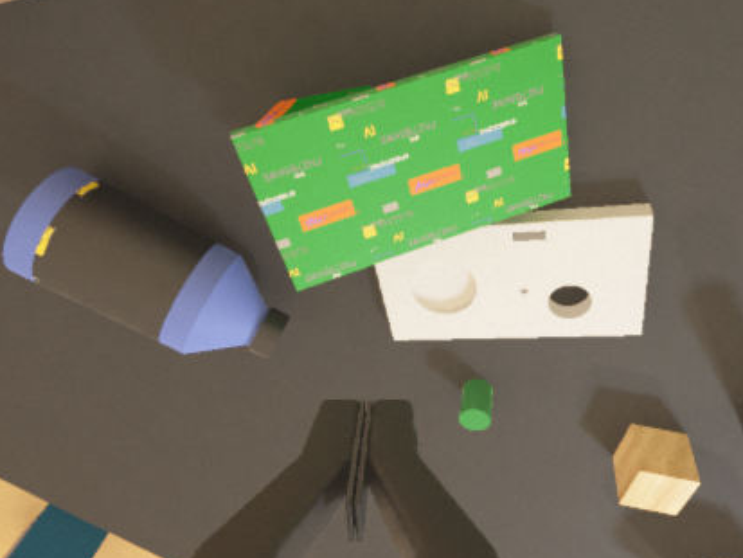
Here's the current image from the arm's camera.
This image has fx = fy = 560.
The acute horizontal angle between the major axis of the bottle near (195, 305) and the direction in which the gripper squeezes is 30°.
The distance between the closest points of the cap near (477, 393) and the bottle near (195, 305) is 5.1 inches.
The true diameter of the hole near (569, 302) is 1.0 inches.
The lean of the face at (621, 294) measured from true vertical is 90°.
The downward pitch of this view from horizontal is 52°.
